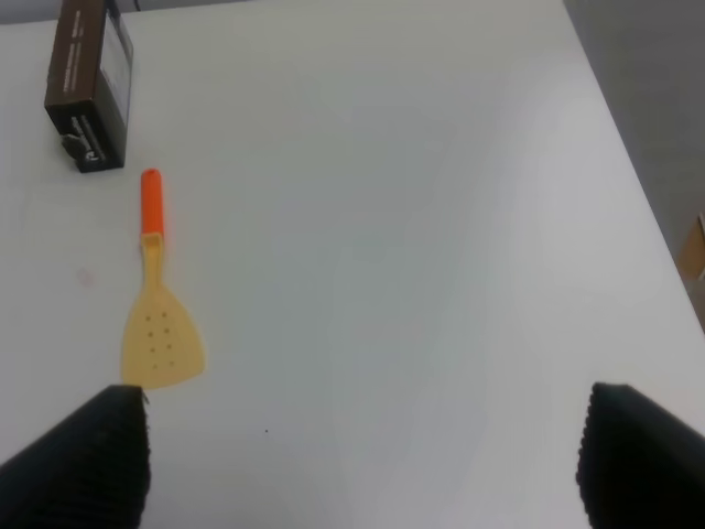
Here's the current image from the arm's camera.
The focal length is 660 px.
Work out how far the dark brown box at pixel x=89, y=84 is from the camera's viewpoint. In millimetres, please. 454
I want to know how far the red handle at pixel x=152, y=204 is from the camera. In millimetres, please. 464
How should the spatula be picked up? It should be grasped firmly by its handle and lifted gently from the table.
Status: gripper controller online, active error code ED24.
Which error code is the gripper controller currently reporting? The gripper controller is reporting error code ED24.
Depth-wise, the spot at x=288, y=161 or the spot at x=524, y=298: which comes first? spot at x=524, y=298
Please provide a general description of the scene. The photo shows a pale, mostly empty tabletop with a yellow slotted spatula and a dark box towards the left side. Two black gripper fingers are visible at the lower corners of the view.
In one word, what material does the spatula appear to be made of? Plastic.
